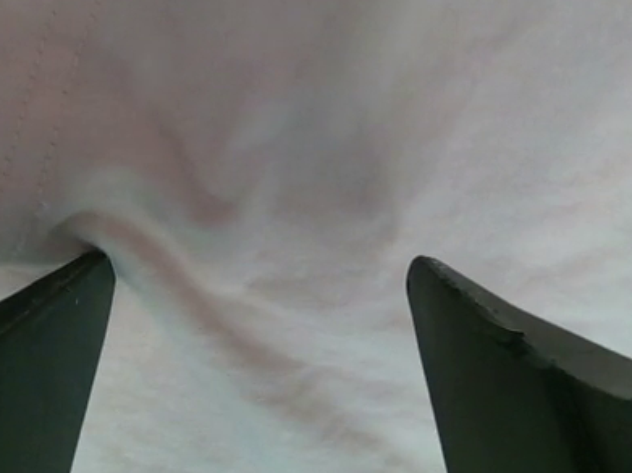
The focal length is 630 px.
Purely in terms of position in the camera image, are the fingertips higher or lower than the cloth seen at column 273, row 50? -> lower
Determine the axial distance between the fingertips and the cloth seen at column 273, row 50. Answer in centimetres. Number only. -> 2.8
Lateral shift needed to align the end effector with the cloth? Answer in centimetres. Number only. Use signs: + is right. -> 0.4
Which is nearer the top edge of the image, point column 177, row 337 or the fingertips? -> the fingertips
